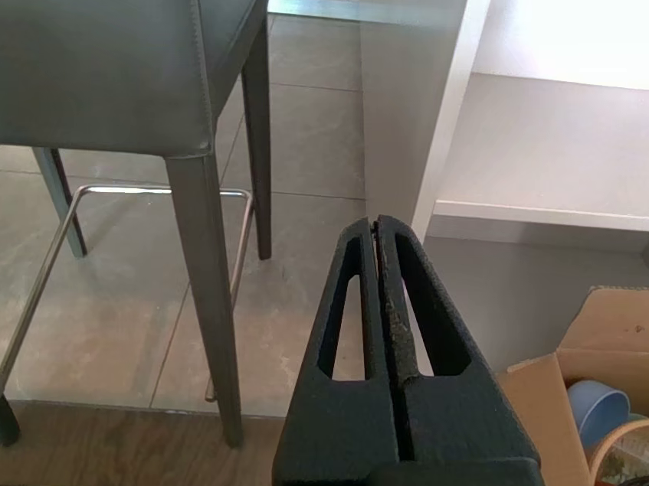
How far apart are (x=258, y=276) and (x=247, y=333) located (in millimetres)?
148

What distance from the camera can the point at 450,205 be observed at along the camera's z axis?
50.5cm

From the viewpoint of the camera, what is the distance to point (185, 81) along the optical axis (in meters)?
0.378

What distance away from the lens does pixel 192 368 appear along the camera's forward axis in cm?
87.9

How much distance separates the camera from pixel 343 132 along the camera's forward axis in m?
1.496

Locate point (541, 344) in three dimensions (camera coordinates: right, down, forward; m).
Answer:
(0.358, 0.168, 0.797)

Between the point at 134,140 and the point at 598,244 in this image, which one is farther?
the point at 598,244

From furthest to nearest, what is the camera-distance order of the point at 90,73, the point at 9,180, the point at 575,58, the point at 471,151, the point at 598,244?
the point at 9,180, the point at 598,244, the point at 575,58, the point at 471,151, the point at 90,73

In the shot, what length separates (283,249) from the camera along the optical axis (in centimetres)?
111.6

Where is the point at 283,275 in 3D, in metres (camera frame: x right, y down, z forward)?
(-0.086, 0.069, 1.060)

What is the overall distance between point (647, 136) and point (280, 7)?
73.76 inches

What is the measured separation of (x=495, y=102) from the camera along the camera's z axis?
0.679m

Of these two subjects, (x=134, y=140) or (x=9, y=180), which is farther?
(x=9, y=180)

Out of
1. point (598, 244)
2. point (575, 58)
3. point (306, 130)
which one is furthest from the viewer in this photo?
point (306, 130)

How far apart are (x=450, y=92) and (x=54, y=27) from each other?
0.307 meters

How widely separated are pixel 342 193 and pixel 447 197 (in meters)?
0.782

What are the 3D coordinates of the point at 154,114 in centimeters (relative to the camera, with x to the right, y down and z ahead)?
(-13.4, -10.2, 39.3)

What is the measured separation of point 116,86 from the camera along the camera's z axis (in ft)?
1.238

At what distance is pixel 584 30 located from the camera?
708 mm

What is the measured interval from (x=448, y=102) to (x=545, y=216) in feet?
0.573

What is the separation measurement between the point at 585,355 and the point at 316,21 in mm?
1846

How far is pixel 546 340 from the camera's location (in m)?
0.804

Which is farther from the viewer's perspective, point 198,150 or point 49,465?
point 49,465
